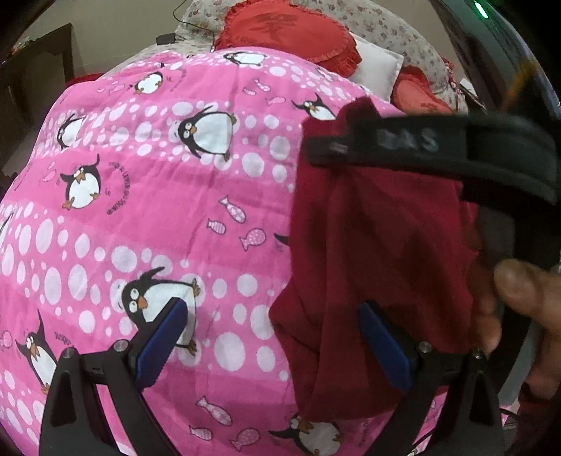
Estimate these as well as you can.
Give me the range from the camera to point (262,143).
16.7 centimeters.

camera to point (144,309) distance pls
11.0 centimeters.

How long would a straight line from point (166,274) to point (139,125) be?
13.8 centimeters.

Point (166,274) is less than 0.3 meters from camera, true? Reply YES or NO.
YES.

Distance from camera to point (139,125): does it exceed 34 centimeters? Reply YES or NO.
NO.

